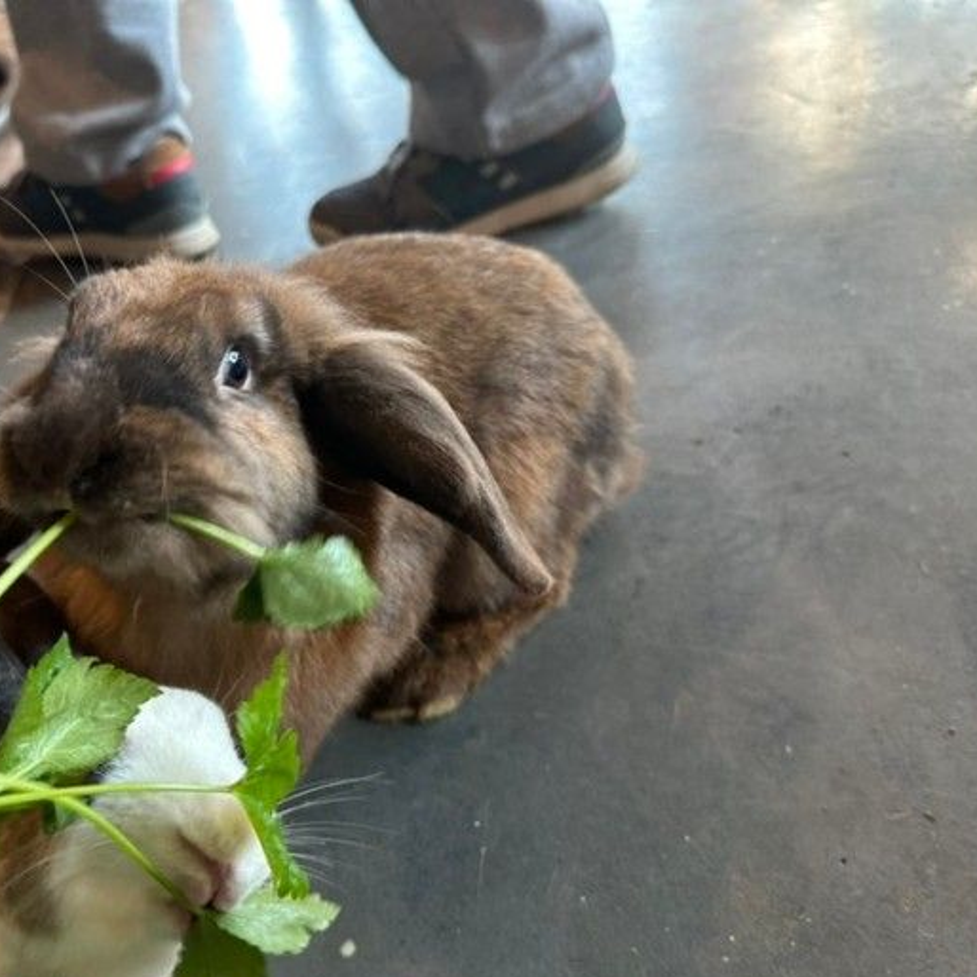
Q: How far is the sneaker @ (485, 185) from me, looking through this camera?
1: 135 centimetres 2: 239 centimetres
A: 1
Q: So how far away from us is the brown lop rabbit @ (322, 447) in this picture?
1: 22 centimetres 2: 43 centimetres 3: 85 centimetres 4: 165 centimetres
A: 3
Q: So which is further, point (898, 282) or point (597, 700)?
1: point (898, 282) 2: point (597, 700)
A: 1
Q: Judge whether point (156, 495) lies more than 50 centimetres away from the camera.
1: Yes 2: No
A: 1
